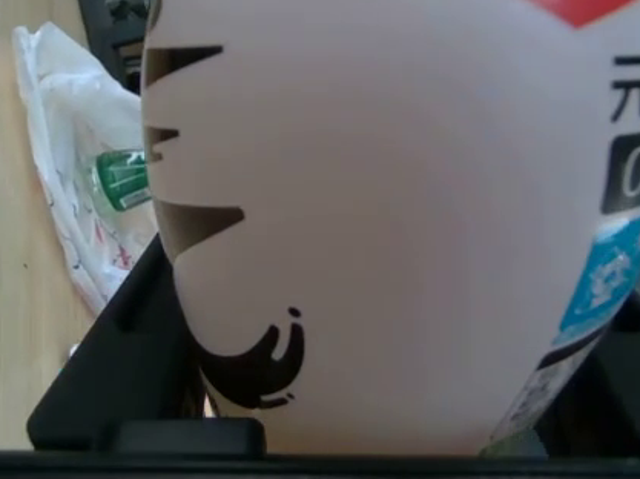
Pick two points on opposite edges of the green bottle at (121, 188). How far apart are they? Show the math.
Physical size ~ 6.6 cm
Endpoints: (116, 150), (125, 209)
Size in pixels = sqrt((125 - 116)**2 + (209 - 150)**2) = 60 px
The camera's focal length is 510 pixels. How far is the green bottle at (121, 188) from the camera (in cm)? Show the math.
Depth = focal length * physical size / size in pixels = 510 * 6.6 / 60 = 56.1 cm
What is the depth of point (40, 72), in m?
0.443
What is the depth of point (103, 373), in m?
0.073
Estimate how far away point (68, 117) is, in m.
0.491
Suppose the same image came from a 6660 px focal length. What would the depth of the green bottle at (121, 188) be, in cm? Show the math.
Depth = focal length * physical size / size in pixels = 6660 * 6.6 / 60 = 732.6 cm
